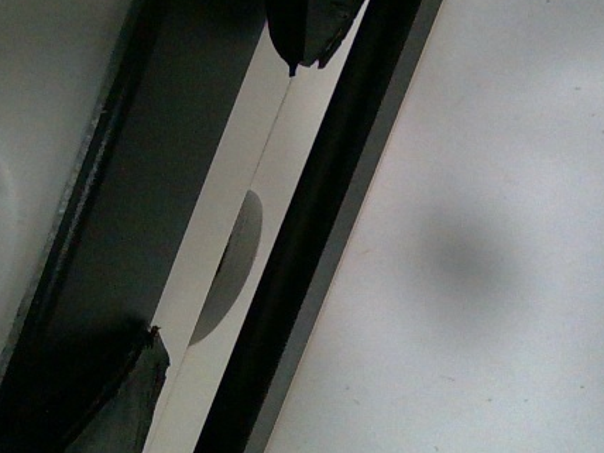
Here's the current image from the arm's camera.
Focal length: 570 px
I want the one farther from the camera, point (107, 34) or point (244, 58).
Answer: point (244, 58)
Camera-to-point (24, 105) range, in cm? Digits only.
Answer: 6.7
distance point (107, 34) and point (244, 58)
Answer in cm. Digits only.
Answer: 3.1
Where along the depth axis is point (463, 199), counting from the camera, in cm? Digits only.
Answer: 23.5
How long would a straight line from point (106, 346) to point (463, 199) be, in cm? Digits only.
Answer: 17.7
